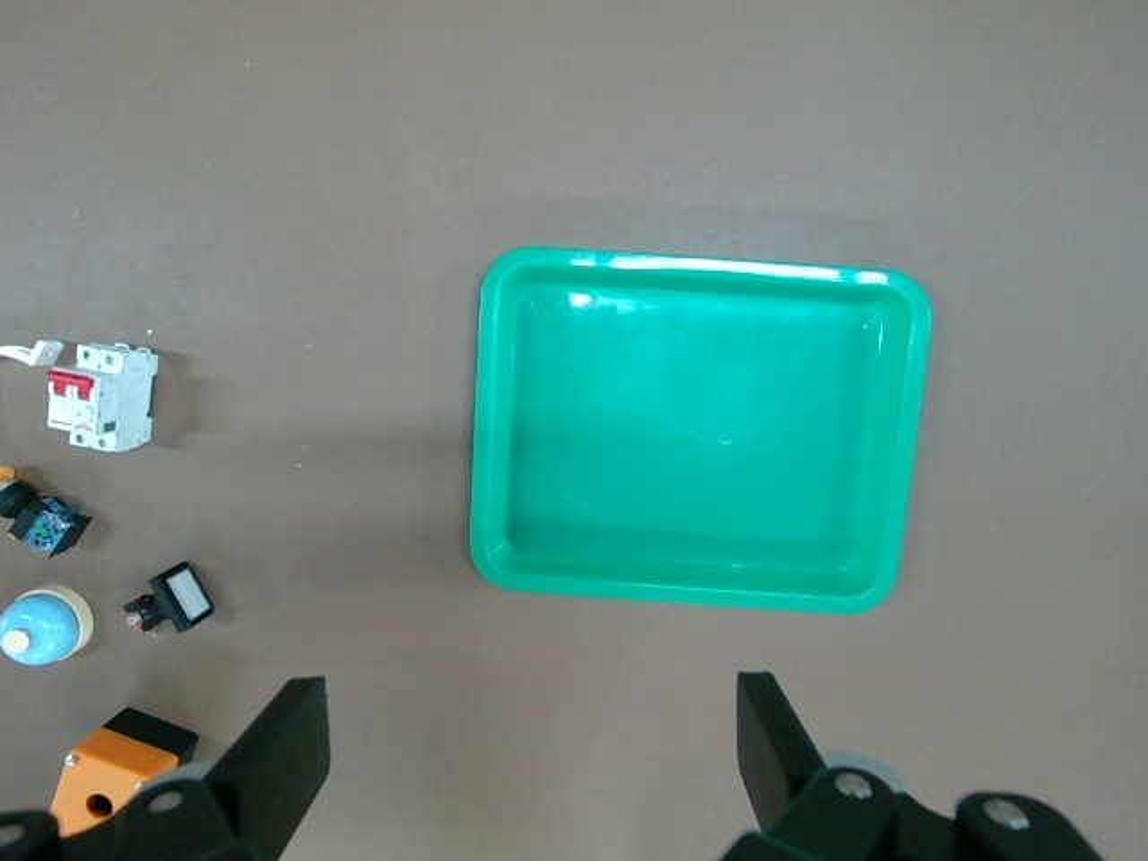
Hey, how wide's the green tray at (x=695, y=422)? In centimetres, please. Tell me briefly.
The span of the green tray at (x=695, y=422) from edge to edge is 33.1 centimetres.
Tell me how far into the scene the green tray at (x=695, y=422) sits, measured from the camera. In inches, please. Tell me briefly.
The green tray at (x=695, y=422) sits 21.6 inches from the camera.
